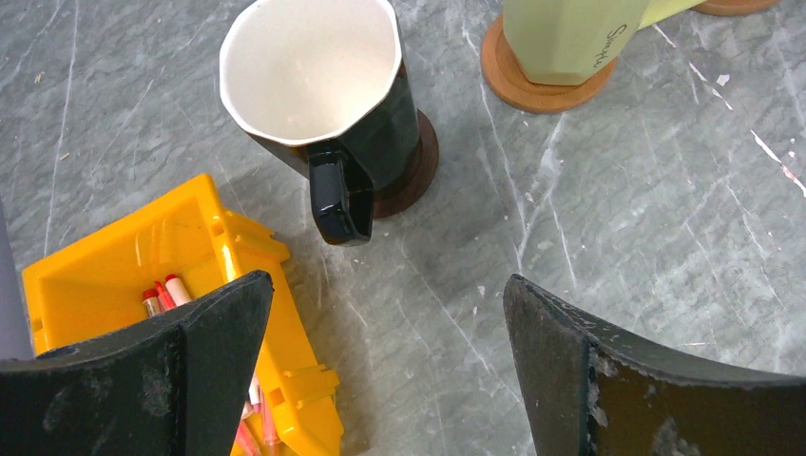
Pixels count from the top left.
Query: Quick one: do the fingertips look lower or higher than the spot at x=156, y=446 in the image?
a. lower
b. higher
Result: b
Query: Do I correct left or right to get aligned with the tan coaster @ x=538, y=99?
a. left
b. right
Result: b
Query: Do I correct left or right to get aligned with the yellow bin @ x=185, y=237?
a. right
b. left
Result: b
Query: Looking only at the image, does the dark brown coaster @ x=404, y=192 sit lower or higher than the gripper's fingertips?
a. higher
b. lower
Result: a
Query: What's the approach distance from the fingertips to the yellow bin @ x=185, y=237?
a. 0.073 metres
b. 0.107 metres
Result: a
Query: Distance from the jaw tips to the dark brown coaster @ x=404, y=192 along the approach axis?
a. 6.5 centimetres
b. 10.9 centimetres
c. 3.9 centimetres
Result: b
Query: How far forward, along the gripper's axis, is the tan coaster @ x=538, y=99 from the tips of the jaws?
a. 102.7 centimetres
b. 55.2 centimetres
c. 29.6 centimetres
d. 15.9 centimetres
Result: d
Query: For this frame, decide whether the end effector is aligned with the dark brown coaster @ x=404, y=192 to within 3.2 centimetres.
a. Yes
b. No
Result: b
